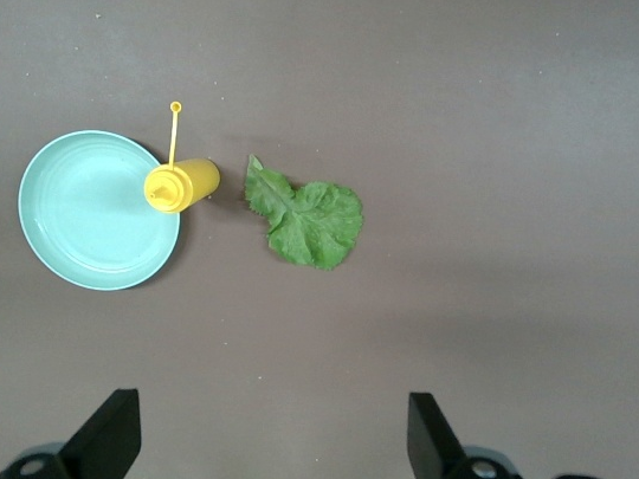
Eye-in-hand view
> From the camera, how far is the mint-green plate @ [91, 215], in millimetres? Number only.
572
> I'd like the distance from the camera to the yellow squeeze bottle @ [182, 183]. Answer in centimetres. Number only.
42.7
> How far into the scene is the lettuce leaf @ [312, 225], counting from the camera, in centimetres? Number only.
57.7
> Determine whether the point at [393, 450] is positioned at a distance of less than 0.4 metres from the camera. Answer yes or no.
No
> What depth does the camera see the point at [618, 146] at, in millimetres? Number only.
572
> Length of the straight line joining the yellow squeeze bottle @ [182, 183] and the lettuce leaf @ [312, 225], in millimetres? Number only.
195
